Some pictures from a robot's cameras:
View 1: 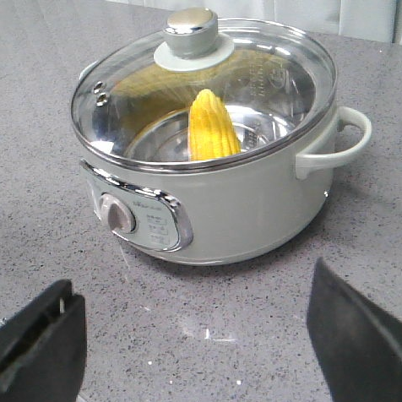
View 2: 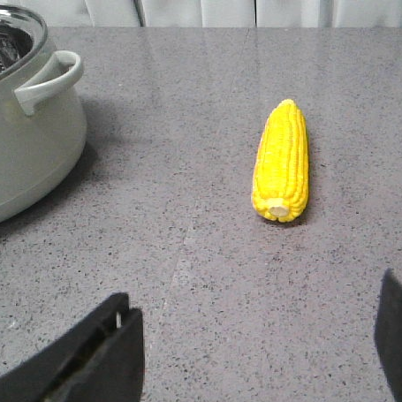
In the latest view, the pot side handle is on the left.
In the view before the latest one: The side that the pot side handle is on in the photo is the right.
